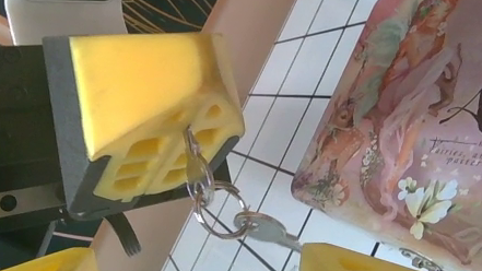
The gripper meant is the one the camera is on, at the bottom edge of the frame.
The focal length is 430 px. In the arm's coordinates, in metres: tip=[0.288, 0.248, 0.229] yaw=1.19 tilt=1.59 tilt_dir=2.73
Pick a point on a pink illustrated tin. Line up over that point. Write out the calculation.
Pink illustrated tin: at (430, 126)
Spot straight below the gripper: below the picture
Offset right in the picture ≈ 0.039 m
Offset up in the picture ≈ 0.139 m
Picture right, in the arm's axes = (cos(yaw), sin(yaw)) = (cos(1.19), sin(1.19)) = (0.372, 0.928)
Picture up, in the arm's axes = (-sin(yaw), cos(yaw)) = (-0.928, 0.372)
Move = offset right · picture right + offset up · picture up = 0.039 · (0.372, 0.928) + 0.139 · (-0.928, 0.372) = (-0.114, 0.088) m
New position = tip + move = (0.288, 0.248) + (-0.114, 0.088) = (0.174, 0.336) m
Distance to move = √((-0.114)² + 0.088²) = 0.144 m
Lined up to begin with (within 0.02 m)? 0.144 ≥ 0.02, so no
